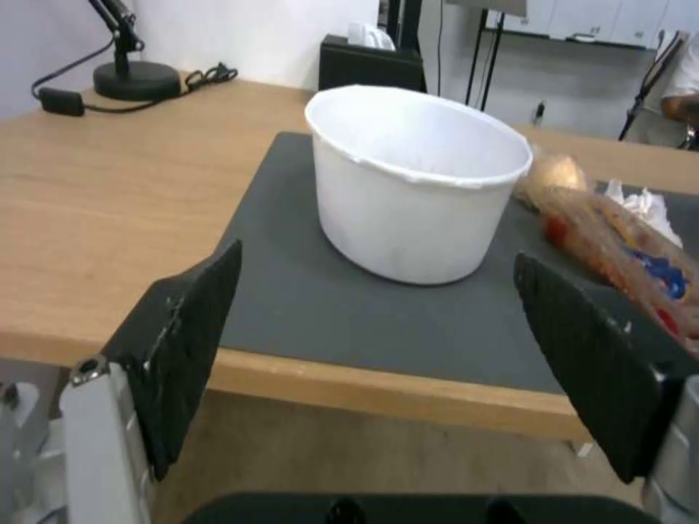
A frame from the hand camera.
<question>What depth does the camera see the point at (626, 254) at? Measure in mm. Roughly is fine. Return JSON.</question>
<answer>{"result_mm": 360}</answer>
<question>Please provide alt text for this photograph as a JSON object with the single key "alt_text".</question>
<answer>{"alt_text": "A tabletop workspace viewed from between two black gripper fingers, with a container on a mat and plastic-wrapped items beside it."}</answer>
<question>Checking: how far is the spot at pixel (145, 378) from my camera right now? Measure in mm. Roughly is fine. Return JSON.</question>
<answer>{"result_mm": 75}</answer>
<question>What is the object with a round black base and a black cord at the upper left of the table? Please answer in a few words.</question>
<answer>A black desk lamp</answer>
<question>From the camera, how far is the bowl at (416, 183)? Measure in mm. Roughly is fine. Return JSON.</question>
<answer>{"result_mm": 280}</answer>
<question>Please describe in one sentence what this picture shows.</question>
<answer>The picture shows an open gripper facing a wooden table on which a round white bowl rests on a dark grey mat, with clear plastic packaging to the right and other items behind.</answer>
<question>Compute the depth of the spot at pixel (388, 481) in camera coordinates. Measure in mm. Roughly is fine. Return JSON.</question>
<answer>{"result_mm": 1033}</answer>
